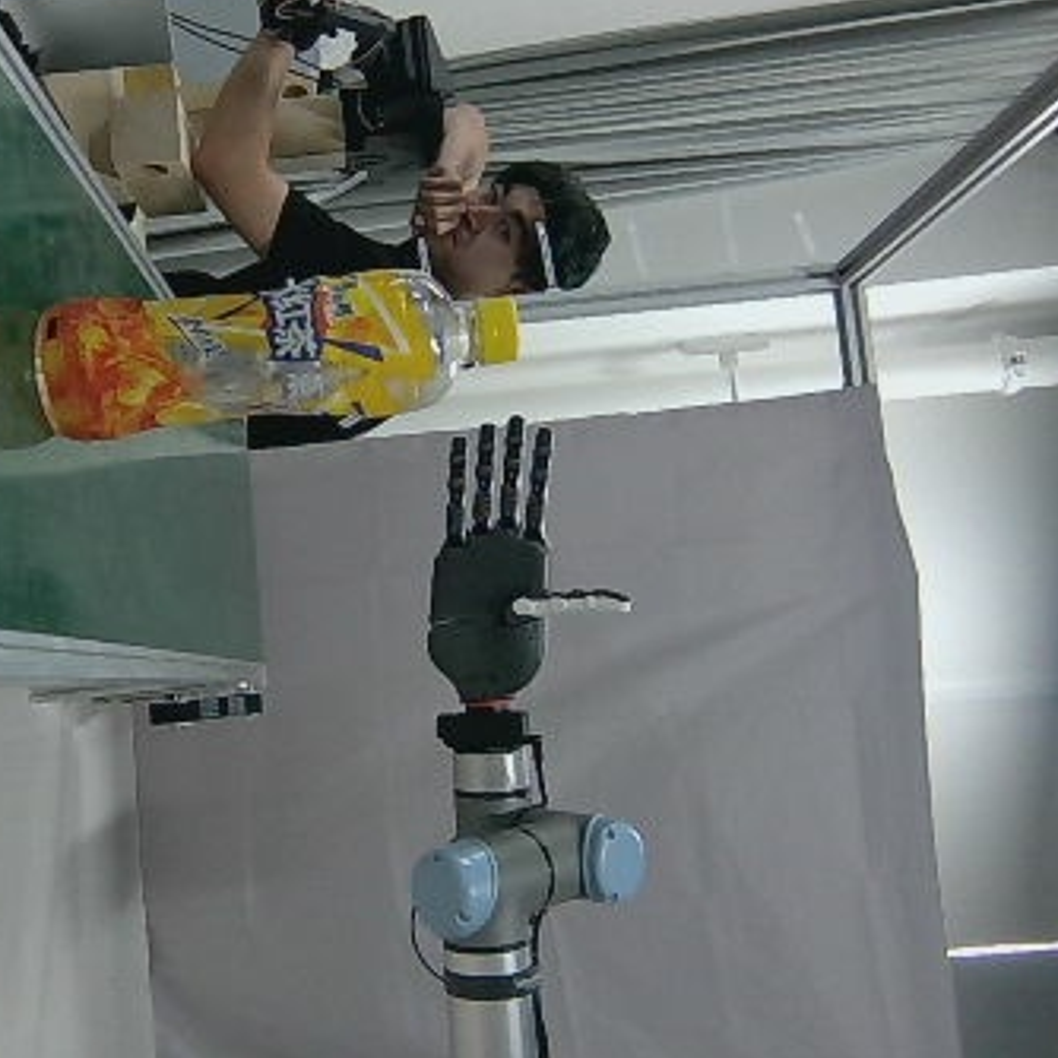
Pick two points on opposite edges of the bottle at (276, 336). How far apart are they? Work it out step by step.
Physical span ≈ 5.9 cm
Edges: (272, 293), (284, 413)
Apparent span = √((284 - 272)² + (413 - 293)²) = 121 px
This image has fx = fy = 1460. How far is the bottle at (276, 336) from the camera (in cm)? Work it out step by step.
Distance = focal length · physical span / apparent span = 1460 · 5.9 / 121 = 71.2 cm
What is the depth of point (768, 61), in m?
2.760
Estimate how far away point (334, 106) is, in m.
2.301
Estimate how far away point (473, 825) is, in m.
1.361
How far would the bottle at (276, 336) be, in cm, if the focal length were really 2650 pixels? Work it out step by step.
Distance = focal length · physical span / apparent span = 2650 · 5.9 / 121 = 129.2 cm
